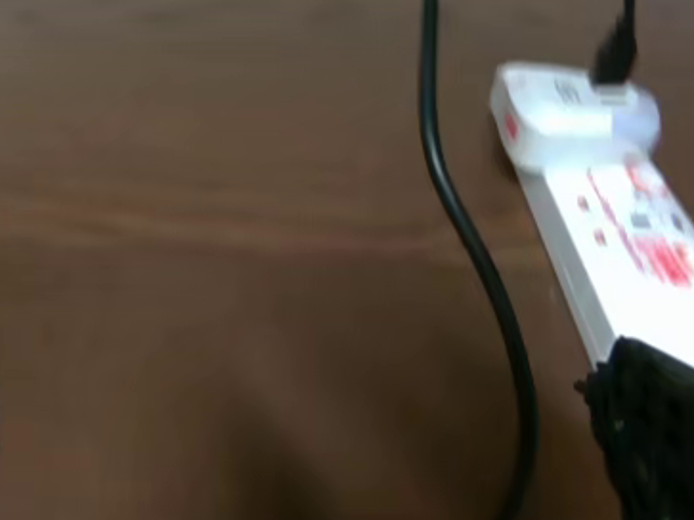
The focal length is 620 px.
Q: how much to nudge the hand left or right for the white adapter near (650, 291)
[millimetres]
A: 147mm to the right
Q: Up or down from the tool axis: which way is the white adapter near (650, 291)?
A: down
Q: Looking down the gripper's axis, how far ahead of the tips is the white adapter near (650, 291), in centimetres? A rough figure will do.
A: 13cm
